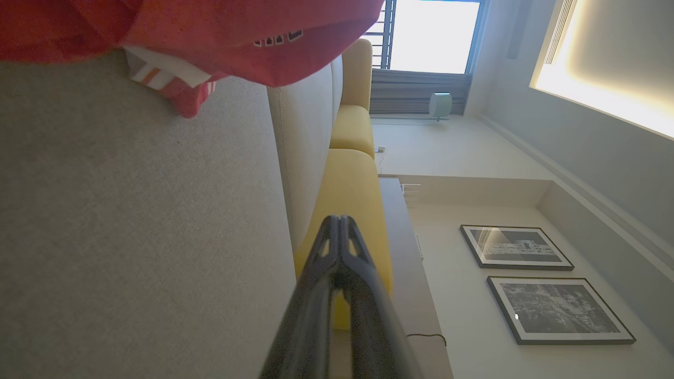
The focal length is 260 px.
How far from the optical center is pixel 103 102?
0.126m

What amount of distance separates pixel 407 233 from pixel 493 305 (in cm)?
57.3

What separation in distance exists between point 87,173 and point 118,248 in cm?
4.5

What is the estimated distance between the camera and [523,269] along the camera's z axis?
1543 mm

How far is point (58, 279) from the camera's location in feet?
0.357

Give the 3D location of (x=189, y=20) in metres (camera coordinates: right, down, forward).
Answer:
(-0.064, -0.070, 0.111)

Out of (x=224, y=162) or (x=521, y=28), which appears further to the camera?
(x=521, y=28)

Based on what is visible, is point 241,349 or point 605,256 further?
point 605,256

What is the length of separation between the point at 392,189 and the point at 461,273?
68.4cm

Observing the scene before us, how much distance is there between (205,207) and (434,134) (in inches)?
116.13

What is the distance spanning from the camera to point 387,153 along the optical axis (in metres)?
2.357

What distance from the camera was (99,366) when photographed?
0.129m

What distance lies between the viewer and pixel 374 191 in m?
1.310

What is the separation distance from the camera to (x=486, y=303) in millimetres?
1341

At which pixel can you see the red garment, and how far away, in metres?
[237,36], 0.122 metres

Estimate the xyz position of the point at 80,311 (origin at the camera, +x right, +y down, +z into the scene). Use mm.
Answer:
(-124, 64, 118)

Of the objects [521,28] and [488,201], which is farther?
[521,28]

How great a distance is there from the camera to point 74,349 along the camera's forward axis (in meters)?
0.116
